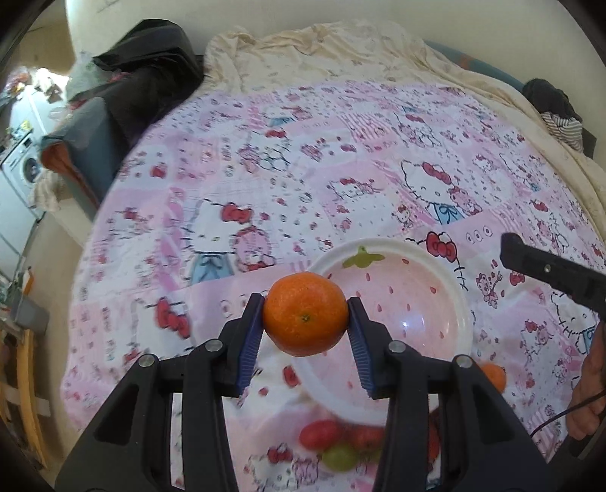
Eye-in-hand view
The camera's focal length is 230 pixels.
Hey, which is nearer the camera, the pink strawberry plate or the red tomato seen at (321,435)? the red tomato
